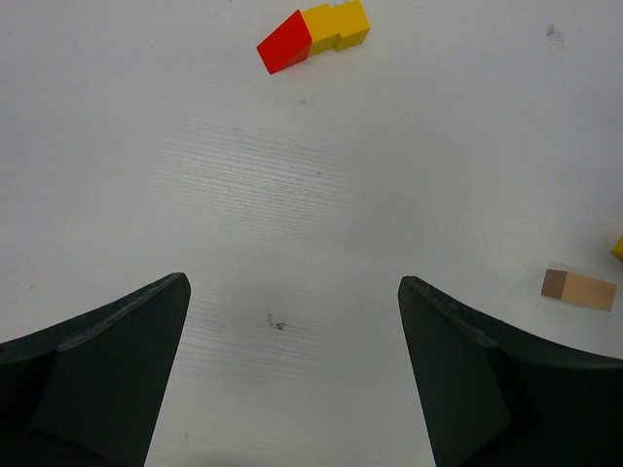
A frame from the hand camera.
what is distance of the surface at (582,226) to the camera It's about 346 millimeters away.
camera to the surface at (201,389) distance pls It's about 308 millimeters away.
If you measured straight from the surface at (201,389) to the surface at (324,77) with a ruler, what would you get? Roughly 276 millimeters.
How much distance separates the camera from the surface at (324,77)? Close to 315 millimeters.
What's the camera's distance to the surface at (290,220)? I'd say 314 millimeters.
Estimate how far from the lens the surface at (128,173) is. Depth: 298 millimeters.
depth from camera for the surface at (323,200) It's 317 millimeters away.
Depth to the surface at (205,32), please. Somewhere near 303 millimeters.
